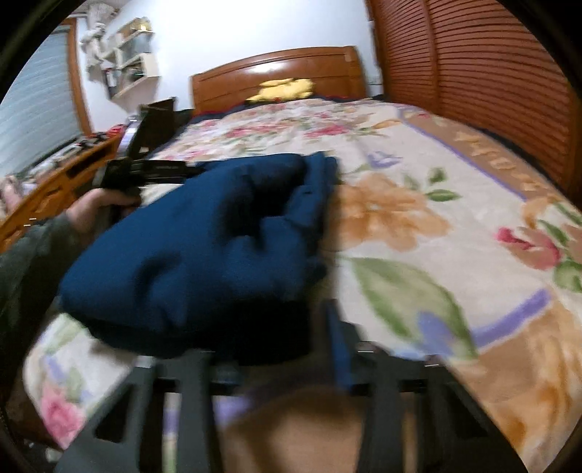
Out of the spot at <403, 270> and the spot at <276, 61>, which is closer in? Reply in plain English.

The nearer one is the spot at <403, 270>.

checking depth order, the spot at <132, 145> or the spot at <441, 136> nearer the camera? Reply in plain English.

Looks like the spot at <132, 145>.

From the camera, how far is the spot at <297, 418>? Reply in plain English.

Approximately 9.3 centimeters.

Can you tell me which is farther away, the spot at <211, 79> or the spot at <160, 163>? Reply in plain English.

It's the spot at <211, 79>.

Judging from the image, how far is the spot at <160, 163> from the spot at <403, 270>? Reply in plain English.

Somewhere around 27.9 centimeters.

